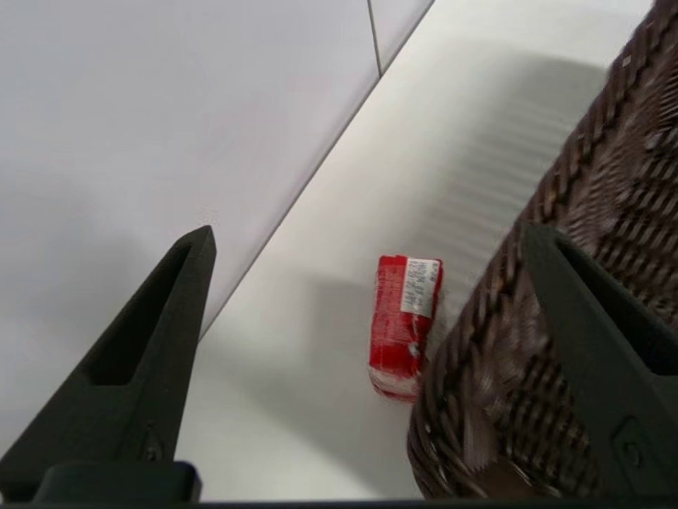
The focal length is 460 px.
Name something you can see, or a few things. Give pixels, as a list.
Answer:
- milk (405, 324)

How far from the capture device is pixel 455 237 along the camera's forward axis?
293mm

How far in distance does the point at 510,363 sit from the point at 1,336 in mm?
248

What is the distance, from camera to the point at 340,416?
0.263 m

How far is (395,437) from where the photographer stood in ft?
0.826

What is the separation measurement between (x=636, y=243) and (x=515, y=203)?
72mm

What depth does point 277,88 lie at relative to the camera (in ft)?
0.913

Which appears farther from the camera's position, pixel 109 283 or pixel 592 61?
pixel 592 61

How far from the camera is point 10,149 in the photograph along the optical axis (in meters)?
0.176

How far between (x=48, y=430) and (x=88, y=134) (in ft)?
0.551

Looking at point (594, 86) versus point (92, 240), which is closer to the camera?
point (92, 240)

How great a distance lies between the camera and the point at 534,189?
296 millimetres

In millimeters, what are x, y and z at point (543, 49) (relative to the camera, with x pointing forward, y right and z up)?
(342, 153, 153)

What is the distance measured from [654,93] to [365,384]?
20.9cm

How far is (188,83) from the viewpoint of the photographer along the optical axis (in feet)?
0.745

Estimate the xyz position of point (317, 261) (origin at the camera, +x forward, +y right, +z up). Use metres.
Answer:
(0.308, -0.015, -0.005)

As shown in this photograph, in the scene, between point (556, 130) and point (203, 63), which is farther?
point (556, 130)

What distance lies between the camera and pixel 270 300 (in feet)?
0.994
